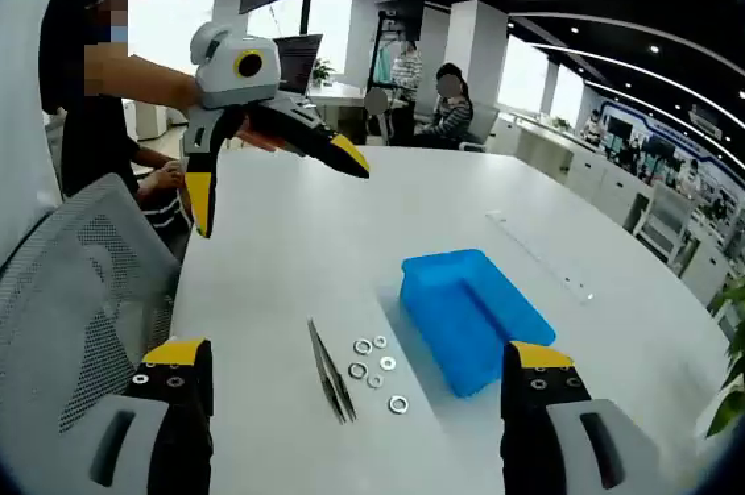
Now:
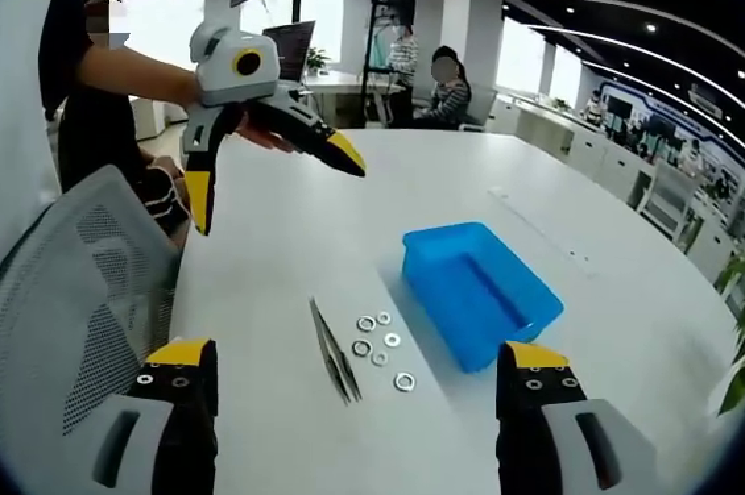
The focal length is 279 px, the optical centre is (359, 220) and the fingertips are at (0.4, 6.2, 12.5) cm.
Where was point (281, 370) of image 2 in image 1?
[278, 389]
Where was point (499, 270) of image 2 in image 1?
[494, 298]
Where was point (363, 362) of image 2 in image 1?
[358, 384]
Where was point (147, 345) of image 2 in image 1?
[144, 355]
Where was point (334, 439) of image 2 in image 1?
[329, 456]
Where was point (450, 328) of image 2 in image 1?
[445, 353]
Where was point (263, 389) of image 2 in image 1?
[260, 406]
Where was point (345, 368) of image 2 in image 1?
[341, 389]
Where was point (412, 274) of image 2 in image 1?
[409, 299]
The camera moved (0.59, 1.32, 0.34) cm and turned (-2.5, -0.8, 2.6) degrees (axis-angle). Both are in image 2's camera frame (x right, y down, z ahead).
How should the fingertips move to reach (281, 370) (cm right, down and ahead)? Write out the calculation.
Same point in image 1: (278, 389)
Lens distortion: too large to triangulate
Estimated depth ≈ 21.3 cm
Right of the camera ≈ -6.9 cm
Down from the camera ≈ 13.2 cm
Offset = (right, down, depth) - fingertips = (-6.9, 13.2, 21.3) - (0.4, 6.2, 12.5) = (-7.3, 7.0, 8.8) cm
Between the fingers? no
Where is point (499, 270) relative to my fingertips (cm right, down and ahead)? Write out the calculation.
Same point in image 1: (494, 298)
Lens distortion: too large to triangulate
Estimated depth ≈ 31.2 cm
Right of the camera ≈ 17.3 cm
Down from the camera ≈ 6.3 cm
Offset = (right, down, depth) - fingertips = (17.3, 6.3, 31.2) - (0.4, 6.2, 12.5) = (16.9, 0.1, 18.7) cm
Between the fingers? no
